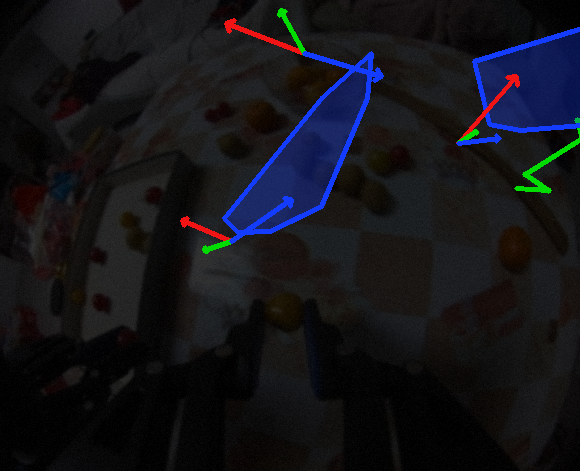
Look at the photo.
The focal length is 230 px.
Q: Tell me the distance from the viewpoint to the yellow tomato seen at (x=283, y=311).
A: approximately 110 millimeters
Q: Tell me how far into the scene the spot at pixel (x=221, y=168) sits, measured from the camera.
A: approximately 245 millimeters
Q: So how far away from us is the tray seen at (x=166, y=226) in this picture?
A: approximately 210 millimeters
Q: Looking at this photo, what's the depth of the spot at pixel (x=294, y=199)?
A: approximately 209 millimeters
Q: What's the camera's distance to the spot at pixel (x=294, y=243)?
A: approximately 193 millimeters
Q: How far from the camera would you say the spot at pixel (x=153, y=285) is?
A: approximately 188 millimeters
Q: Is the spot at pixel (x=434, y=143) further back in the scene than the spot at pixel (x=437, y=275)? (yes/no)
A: yes
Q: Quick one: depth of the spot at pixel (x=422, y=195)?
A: approximately 182 millimeters
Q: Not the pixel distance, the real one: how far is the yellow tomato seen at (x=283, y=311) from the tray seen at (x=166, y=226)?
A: approximately 167 millimeters
